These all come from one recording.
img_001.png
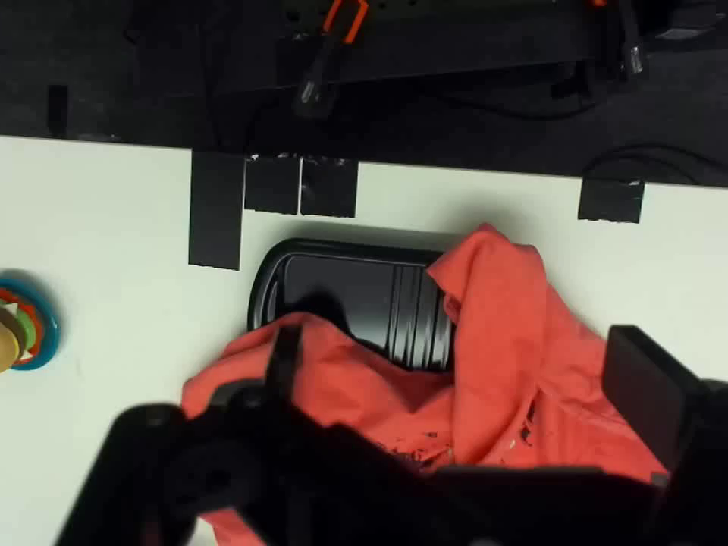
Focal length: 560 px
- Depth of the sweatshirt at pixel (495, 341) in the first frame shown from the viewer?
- about 17.8 inches
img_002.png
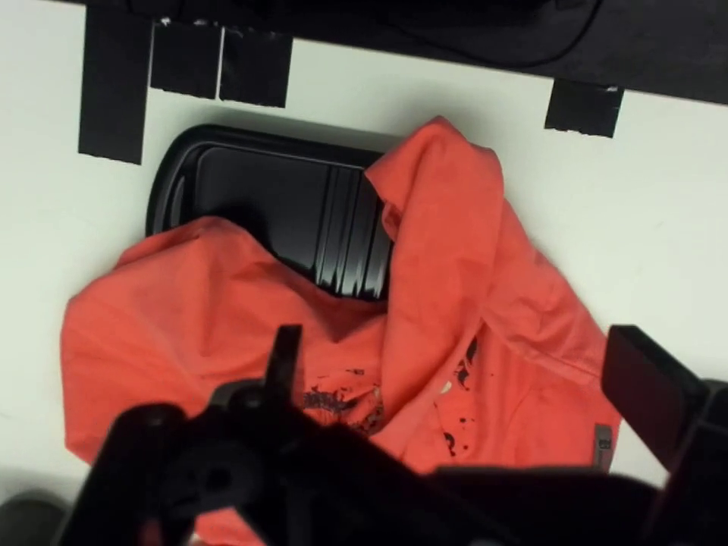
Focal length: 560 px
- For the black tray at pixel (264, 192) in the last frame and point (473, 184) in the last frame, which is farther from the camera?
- the black tray at pixel (264, 192) in the last frame
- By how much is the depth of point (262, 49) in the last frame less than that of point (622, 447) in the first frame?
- 4.0 inches
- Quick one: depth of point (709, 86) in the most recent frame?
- about 43.4 inches
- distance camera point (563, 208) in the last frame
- about 16.6 inches
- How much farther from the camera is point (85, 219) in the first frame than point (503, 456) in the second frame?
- 2.7 inches
